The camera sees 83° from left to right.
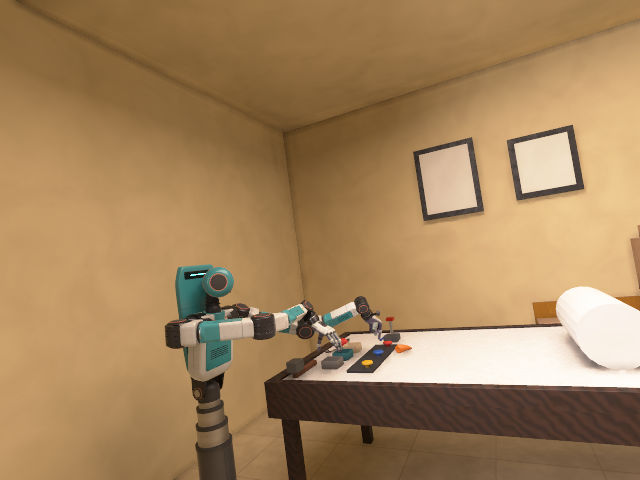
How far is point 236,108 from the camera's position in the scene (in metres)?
3.543

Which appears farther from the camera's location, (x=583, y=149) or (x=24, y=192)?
(x=583, y=149)

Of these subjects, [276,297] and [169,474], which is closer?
[169,474]

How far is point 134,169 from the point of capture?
2435mm

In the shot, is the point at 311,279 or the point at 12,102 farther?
the point at 311,279

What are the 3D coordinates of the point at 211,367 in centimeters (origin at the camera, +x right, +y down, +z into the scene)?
(-47.8, 56.1, 160.5)

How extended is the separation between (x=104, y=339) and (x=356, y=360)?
1440 millimetres

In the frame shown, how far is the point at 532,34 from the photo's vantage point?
2.934 m

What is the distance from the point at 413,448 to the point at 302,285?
221.7 centimetres

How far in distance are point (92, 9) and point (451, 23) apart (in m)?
2.330

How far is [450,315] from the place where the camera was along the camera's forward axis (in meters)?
3.541

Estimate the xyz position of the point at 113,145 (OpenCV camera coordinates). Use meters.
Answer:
(-1.315, -0.602, 2.322)

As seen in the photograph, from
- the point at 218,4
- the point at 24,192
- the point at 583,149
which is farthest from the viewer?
the point at 583,149

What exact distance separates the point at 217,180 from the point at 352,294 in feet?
6.091

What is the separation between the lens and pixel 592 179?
10.002 ft

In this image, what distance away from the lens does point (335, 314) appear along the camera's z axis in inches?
74.17

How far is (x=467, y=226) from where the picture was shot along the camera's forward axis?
136.67 inches

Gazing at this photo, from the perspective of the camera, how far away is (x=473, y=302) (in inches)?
135.87

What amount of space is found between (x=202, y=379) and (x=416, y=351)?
3.499 ft

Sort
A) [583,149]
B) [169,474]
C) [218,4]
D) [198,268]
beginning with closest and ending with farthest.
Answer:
1. [198,268]
2. [218,4]
3. [169,474]
4. [583,149]

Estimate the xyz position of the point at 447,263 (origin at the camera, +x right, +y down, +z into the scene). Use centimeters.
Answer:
(124.2, 22.9, 355.1)

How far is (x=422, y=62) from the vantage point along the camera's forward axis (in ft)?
10.310

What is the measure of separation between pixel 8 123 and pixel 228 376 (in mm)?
2181
